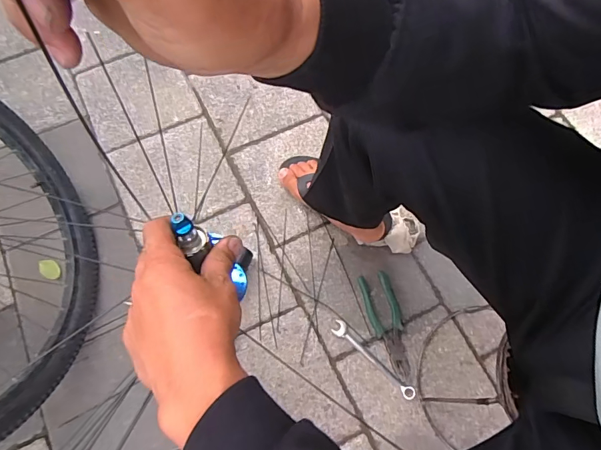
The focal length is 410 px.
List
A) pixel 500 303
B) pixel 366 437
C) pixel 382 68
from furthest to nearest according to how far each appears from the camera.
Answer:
pixel 366 437, pixel 500 303, pixel 382 68

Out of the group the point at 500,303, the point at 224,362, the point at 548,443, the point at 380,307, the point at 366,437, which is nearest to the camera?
the point at 224,362

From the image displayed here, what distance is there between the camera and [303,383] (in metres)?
0.770

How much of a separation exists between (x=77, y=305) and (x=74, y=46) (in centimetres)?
70.7

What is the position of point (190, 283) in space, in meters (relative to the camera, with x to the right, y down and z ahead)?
(-0.085, 0.045, 0.318)

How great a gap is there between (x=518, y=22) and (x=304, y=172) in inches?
24.37

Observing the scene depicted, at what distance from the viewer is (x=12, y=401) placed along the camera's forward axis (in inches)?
23.77

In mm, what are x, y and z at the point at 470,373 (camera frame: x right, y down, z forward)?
(316, 275, 766)

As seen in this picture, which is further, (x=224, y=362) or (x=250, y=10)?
(x=224, y=362)

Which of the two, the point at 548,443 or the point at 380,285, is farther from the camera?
the point at 380,285

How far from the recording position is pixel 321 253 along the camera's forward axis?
85.6cm

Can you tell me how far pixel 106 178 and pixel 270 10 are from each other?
820mm

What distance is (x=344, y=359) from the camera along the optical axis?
2.564 ft

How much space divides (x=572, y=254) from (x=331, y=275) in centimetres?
50.9

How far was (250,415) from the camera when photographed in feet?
0.866

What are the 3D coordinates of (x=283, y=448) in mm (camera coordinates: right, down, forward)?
(-10, 128, 237)

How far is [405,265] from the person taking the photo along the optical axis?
2.766ft

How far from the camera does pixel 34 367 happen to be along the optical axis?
64.8 centimetres

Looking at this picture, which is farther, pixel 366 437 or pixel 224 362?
pixel 366 437

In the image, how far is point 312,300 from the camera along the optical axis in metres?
0.822

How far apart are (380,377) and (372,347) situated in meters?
0.055

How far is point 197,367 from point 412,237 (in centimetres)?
63.7

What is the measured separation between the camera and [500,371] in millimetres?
525
